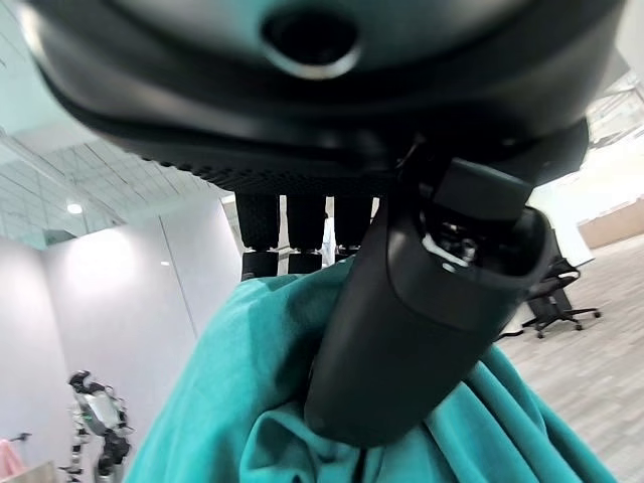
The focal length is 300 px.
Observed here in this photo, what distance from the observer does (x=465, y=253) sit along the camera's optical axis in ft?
0.186

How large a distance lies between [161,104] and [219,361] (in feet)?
0.210

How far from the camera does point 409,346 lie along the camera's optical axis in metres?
0.063

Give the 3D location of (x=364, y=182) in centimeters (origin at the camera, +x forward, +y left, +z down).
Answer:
(7.2, -0.7, -1.7)

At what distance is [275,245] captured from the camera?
0.139 meters

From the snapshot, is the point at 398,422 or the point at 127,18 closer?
the point at 127,18

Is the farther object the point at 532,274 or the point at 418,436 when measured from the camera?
the point at 418,436

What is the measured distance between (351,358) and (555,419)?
2.62 inches

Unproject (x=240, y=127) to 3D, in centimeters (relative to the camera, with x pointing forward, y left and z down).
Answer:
(5.6, 1.8, -2.3)

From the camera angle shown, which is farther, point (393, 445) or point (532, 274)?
point (393, 445)

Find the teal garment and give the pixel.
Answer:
(251, 404)

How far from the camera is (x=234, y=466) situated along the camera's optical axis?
0.239 feet

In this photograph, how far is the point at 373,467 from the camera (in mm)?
76

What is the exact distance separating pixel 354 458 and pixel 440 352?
0.039 m

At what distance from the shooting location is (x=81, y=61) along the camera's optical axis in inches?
1.86

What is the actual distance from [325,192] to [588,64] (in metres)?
0.059

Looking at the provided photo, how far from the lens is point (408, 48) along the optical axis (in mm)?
46

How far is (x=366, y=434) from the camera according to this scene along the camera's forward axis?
0.249 ft
